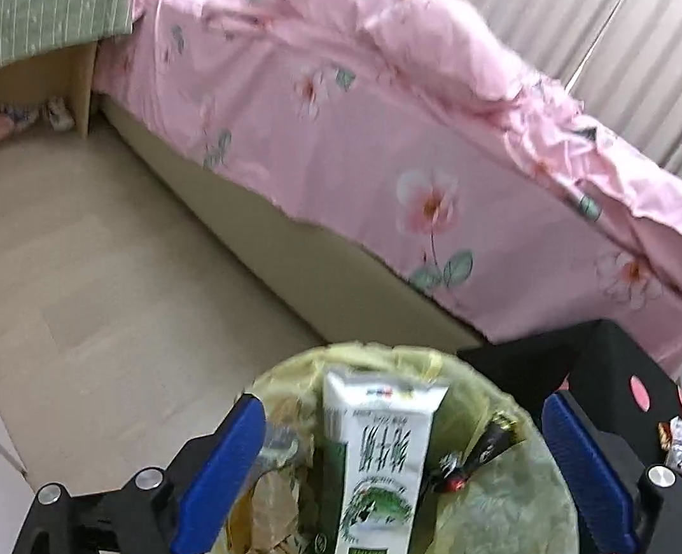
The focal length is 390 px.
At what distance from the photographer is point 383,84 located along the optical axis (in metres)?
0.566

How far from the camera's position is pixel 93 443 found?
56.3cm

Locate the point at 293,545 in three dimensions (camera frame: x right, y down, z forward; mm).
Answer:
(-27, 126, 153)

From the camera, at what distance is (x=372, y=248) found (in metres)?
0.678

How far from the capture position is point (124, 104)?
1.062 metres

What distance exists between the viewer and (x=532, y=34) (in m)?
1.751

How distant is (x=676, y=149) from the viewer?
1.457 meters

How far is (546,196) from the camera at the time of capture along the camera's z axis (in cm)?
47.2

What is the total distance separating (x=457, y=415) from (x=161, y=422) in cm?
60.0

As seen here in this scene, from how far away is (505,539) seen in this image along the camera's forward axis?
0.671ft

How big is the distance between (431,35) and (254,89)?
0.393 m

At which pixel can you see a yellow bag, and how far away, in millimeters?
(469,534), 214 millimeters

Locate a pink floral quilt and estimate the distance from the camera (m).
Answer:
(406, 145), 0.573 m

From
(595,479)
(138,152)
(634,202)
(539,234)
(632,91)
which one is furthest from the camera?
(632,91)

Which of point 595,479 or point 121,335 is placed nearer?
point 595,479

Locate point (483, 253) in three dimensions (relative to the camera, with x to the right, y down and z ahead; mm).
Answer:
(211, -37, 557)

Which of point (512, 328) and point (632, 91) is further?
point (632, 91)

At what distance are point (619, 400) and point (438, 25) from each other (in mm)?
527

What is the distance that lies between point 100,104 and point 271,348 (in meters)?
1.208
